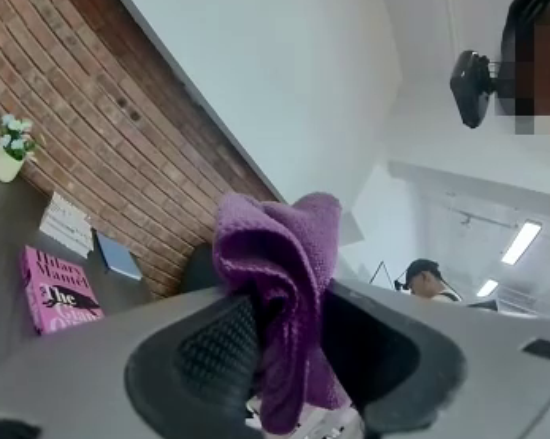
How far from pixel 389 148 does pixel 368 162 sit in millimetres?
259

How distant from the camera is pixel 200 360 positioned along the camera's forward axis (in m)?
0.074

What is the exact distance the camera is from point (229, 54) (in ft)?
2.554

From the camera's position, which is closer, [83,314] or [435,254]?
[83,314]

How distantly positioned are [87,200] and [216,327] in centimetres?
99.7

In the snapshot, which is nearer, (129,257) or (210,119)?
(129,257)

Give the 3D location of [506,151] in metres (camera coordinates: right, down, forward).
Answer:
(1.403, -0.335, 1.051)

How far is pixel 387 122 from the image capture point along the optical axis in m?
1.693

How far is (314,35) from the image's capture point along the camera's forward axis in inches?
39.13

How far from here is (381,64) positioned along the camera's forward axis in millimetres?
1481

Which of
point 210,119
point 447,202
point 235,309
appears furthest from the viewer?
point 447,202

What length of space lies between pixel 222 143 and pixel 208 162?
114 millimetres

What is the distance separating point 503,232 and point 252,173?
347.8cm

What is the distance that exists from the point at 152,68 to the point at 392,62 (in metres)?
1.844

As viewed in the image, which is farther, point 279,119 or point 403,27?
point 403,27

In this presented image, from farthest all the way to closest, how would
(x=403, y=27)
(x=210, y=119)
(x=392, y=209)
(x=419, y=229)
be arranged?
1. (x=419, y=229)
2. (x=392, y=209)
3. (x=403, y=27)
4. (x=210, y=119)

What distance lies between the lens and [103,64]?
628 millimetres

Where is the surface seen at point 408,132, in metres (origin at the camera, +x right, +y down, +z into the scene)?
(0.997, -0.615, 1.543)

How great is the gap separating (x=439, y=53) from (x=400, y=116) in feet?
2.133

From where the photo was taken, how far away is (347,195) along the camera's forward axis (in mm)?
1445

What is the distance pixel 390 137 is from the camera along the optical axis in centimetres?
162.2

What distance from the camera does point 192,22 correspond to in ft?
2.096

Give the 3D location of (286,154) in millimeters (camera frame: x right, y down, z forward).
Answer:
(56, -327, 1175)
